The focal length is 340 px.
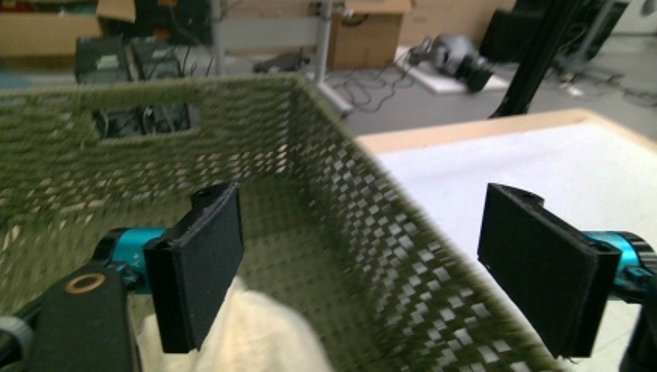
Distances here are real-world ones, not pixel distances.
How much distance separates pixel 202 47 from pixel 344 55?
1.006 metres

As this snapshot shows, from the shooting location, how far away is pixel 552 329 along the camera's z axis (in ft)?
0.239

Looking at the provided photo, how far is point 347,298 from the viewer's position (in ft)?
0.864

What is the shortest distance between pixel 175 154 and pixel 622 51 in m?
5.059

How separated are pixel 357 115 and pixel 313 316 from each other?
1.722 meters

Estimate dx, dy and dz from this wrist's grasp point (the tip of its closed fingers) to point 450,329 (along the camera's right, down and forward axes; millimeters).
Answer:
(53, 69, 62)

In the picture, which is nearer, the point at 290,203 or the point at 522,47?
the point at 290,203

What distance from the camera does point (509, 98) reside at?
142.2 centimetres

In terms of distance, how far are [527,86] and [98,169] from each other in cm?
152.0

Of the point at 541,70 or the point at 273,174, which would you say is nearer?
the point at 273,174

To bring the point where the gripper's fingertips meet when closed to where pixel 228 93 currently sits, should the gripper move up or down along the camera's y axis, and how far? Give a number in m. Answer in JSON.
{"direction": "up", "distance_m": 0.086}

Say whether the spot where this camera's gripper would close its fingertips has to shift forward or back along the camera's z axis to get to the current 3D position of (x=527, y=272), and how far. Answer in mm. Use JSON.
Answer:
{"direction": "back", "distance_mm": 31}

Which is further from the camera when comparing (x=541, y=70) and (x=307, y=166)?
(x=541, y=70)

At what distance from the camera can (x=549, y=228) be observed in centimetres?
7.4

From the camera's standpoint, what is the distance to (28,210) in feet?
0.910

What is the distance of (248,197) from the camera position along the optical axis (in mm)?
339

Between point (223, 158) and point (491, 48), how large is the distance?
3212mm

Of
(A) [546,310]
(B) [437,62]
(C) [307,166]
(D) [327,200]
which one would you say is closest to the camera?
(A) [546,310]

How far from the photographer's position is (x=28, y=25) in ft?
5.819

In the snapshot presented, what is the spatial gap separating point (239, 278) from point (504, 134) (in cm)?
50.2

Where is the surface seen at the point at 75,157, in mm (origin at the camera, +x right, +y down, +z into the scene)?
(-204, -22, 269)

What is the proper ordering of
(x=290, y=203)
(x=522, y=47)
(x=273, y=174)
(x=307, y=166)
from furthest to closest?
1. (x=522, y=47)
2. (x=273, y=174)
3. (x=290, y=203)
4. (x=307, y=166)

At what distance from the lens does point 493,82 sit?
2.520 m

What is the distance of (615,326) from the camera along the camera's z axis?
280mm

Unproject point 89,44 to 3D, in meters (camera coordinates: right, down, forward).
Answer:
(-0.978, -0.577, 1.365)

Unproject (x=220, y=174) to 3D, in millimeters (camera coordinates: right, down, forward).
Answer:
(-107, -10, 338)

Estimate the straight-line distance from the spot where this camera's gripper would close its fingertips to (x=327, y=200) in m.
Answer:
0.172
